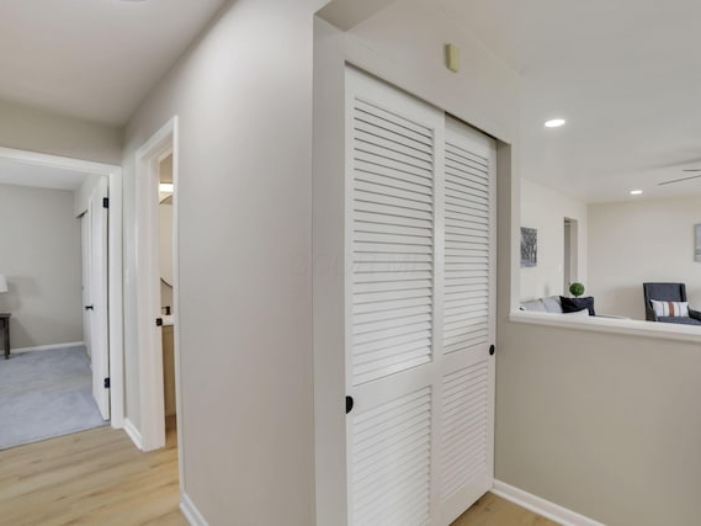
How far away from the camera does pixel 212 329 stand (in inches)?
65.3

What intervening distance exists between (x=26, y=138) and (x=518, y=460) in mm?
3663

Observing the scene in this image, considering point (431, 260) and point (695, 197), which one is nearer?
point (431, 260)

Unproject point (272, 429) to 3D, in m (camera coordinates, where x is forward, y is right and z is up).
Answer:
(1.26, -0.26, -0.57)

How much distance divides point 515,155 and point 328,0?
59.3 inches

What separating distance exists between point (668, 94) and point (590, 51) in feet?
3.10

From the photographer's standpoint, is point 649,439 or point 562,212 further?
point 562,212

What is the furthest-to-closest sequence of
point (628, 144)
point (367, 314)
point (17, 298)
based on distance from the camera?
point (17, 298) → point (628, 144) → point (367, 314)

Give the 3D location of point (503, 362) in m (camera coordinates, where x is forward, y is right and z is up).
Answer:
(2.03, 0.87, -0.57)

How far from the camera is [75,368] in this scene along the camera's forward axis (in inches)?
181

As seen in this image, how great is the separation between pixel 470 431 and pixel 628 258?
6.47 metres

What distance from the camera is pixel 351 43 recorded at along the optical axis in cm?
120

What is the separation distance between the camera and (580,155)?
374 centimetres

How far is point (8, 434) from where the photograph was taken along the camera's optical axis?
2.90 metres

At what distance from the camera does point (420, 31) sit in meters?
1.47

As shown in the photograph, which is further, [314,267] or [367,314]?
[367,314]

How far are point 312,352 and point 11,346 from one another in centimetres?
649

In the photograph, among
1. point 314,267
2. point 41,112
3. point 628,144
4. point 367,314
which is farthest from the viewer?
point 628,144

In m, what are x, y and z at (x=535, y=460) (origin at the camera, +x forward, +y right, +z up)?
(1.89, 0.99, -1.05)

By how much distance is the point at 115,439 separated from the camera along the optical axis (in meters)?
2.81

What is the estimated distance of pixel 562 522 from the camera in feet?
5.80

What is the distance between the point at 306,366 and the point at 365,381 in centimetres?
32

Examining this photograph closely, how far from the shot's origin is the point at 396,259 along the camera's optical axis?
144 cm
